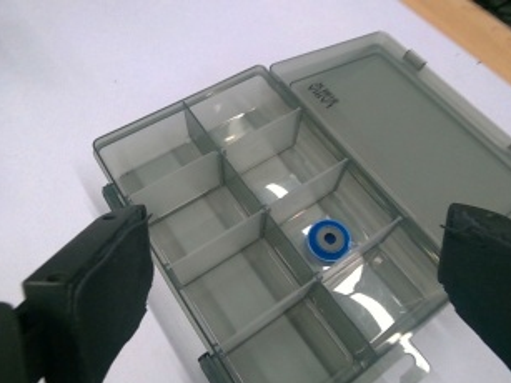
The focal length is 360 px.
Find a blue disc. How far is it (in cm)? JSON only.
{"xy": [328, 235], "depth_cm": 24.1}
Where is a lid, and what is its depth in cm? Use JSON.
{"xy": [433, 152], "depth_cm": 27.8}
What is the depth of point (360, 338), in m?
0.191
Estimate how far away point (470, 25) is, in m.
0.376
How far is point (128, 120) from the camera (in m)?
0.285
